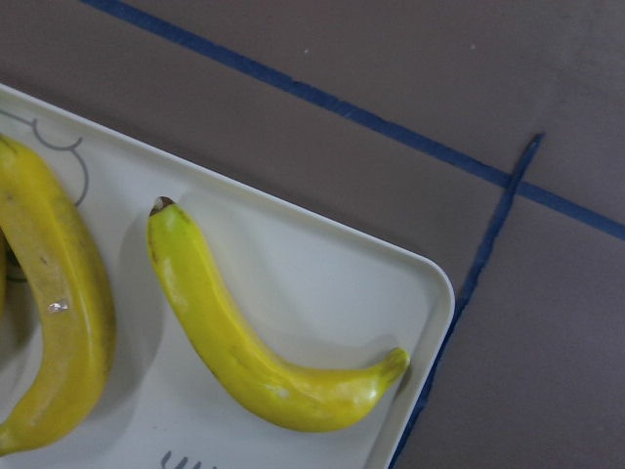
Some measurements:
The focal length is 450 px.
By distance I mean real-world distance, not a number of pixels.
**how far away is pixel (176,345) from pixel (309,228)**
117 millimetres or so.

**Quick one: depth of pixel (149,397)?**
299 millimetres, roughly.

**Report the depth value at pixel (309,228).**
It's 300 millimetres away.

**Tell me the distance from the viewpoint to pixel (412,167).**
306 millimetres, roughly.

**Give me the depth of pixel (176,345).**
Estimated at 299 millimetres.

